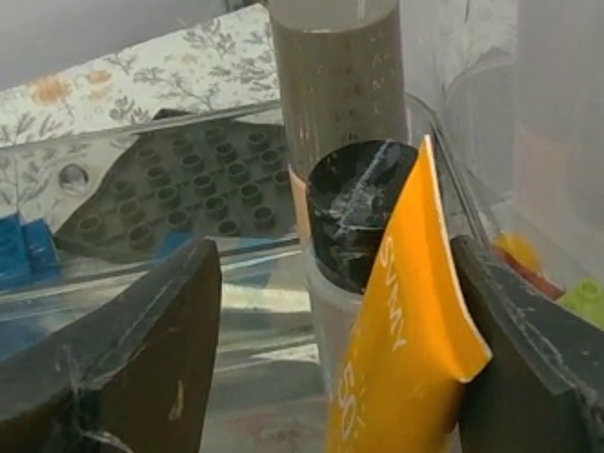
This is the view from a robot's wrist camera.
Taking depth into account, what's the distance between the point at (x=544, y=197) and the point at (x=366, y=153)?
26.5 cm
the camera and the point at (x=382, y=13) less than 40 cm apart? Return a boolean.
true
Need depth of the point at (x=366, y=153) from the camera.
17.4 cm
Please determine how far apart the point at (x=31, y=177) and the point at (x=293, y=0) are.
38.7 cm
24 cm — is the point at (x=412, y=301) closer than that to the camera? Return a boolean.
true
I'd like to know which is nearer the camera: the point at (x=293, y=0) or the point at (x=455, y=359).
the point at (x=455, y=359)
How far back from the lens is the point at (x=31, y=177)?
52.2 cm
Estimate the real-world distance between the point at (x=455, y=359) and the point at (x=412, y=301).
1.1 cm
